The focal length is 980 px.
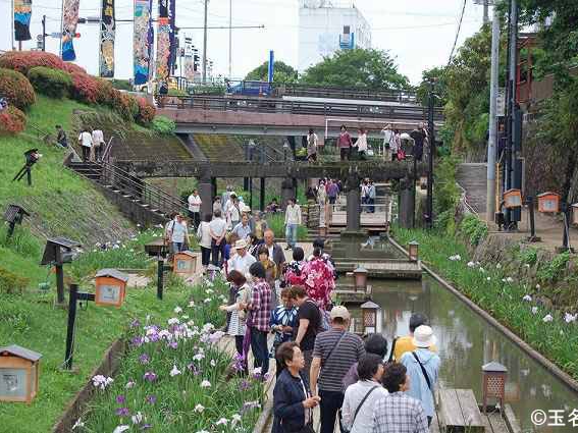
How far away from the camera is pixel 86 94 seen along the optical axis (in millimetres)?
41116

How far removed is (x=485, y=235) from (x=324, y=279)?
1330 centimetres

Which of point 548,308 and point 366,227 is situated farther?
point 366,227

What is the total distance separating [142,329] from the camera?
46.6 ft

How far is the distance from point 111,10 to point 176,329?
3566 cm

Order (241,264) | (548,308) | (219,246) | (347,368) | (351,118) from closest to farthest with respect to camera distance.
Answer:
(347,368), (241,264), (548,308), (219,246), (351,118)

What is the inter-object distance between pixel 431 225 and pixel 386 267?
35.9 feet

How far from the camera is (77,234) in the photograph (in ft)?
79.3

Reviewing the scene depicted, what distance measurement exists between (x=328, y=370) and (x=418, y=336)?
0.87 m

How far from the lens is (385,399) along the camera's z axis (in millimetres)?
6983

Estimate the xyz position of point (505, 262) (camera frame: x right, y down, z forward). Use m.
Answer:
(4.84, 1.03, 21.88)

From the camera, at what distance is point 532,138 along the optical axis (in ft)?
107

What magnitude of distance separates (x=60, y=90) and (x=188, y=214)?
960 cm

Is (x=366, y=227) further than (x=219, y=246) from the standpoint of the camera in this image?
Yes

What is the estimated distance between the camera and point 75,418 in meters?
10.6

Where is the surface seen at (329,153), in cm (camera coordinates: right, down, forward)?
(266, -412, 6374)

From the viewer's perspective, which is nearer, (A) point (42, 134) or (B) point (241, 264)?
(B) point (241, 264)

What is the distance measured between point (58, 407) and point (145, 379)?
1435 mm

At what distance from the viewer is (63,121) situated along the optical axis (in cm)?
3690

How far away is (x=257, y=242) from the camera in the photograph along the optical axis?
19.3 meters

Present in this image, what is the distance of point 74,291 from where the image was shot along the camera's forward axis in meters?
11.7

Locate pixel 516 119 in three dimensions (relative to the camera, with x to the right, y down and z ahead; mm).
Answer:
(5987, -2551, 25750)

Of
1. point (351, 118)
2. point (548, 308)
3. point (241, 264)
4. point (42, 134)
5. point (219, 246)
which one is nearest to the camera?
point (241, 264)
